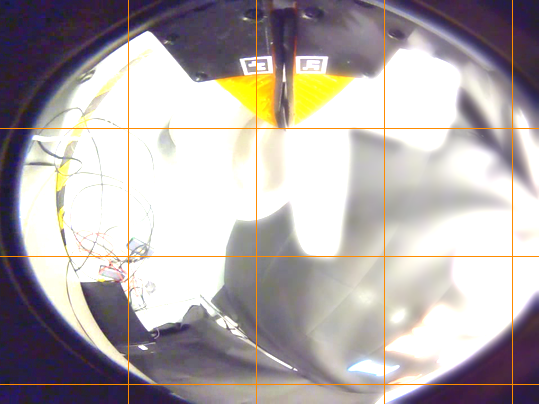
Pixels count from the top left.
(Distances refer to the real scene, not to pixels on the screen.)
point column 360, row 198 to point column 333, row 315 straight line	54.1 cm
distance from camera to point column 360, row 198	61.2 cm
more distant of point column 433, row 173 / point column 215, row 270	point column 215, row 270
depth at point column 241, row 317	81.7 cm
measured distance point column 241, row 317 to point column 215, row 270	35.6 cm
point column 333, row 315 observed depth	55.6 cm
